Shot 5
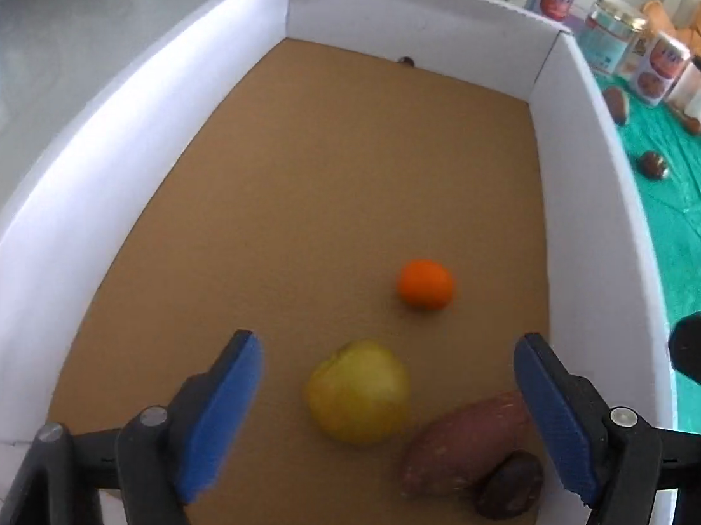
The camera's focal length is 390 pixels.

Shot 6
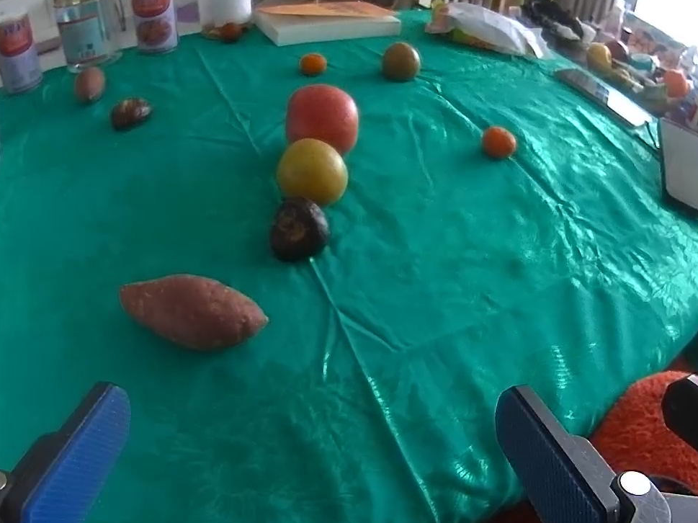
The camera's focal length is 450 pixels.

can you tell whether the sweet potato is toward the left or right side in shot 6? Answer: Left.
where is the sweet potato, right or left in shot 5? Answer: Right.
